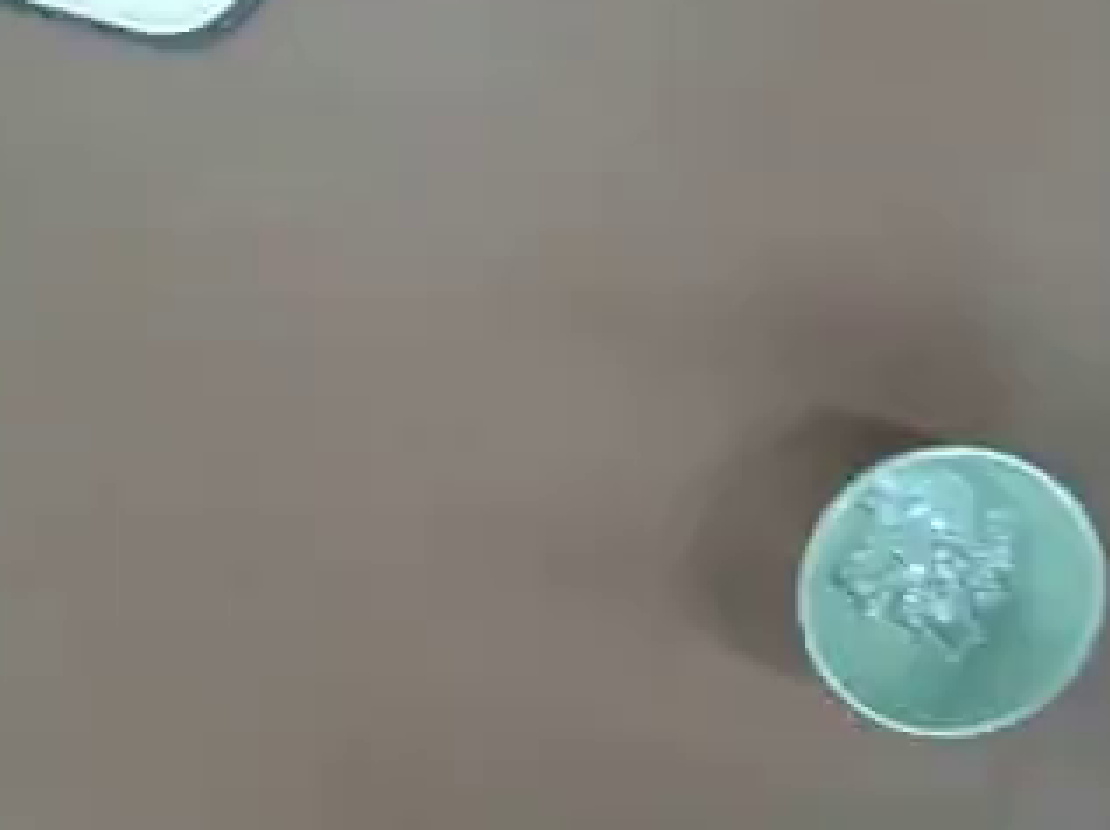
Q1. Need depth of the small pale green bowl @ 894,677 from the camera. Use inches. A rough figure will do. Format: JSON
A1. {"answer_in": 22}

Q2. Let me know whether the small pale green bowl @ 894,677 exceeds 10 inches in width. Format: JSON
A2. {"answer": false}

